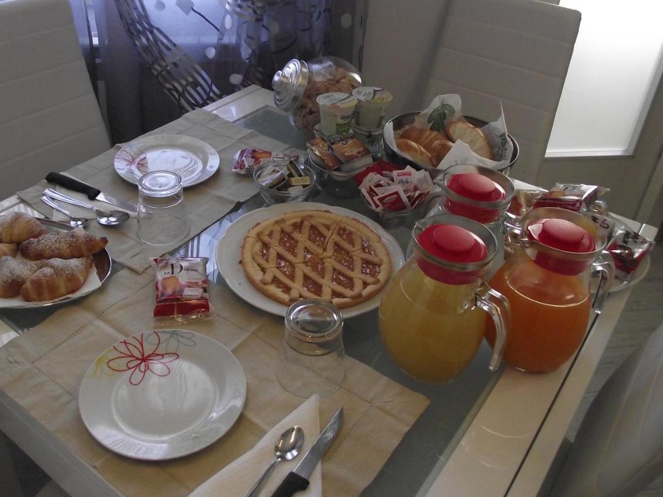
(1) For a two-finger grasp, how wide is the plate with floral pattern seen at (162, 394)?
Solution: ~8.7 inches
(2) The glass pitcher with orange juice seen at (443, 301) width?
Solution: ~6.3 inches
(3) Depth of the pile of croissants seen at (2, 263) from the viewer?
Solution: ~53.3 inches
